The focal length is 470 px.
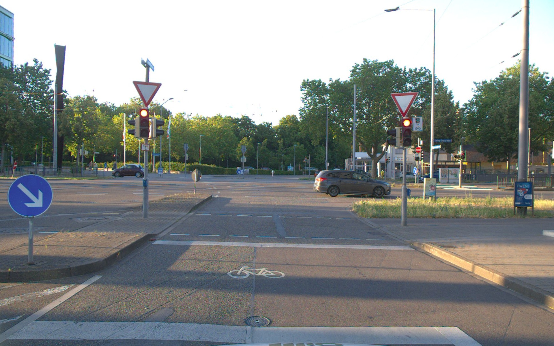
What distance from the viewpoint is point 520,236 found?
11188mm

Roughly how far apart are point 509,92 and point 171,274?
62.9m

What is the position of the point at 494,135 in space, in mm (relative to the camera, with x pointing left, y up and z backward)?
(-28567, 4466, -62375)

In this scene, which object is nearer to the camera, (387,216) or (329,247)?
(329,247)

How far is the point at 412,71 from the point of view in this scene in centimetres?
6957

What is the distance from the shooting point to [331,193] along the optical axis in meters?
26.6

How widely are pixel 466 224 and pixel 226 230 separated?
24.2 ft

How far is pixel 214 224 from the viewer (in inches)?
527

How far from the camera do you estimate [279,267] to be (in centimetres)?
781

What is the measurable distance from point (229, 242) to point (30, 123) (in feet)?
197

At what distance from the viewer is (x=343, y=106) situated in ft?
212

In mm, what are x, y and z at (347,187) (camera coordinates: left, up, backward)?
(-3801, -929, -26692)

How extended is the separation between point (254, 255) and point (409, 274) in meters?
2.84

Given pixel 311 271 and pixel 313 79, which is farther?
pixel 313 79

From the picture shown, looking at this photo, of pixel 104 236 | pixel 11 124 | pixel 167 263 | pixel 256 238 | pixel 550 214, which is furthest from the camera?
pixel 11 124

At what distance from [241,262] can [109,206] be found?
470 inches

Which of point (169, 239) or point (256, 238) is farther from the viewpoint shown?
point (256, 238)

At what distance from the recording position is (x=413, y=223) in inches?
570

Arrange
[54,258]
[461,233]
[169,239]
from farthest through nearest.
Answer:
1. [461,233]
2. [169,239]
3. [54,258]

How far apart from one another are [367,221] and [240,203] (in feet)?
23.3

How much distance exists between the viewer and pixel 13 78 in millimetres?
69474

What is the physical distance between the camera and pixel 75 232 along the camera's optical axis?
11.0m

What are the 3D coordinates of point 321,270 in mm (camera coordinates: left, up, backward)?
(-646, -1534, -7508)
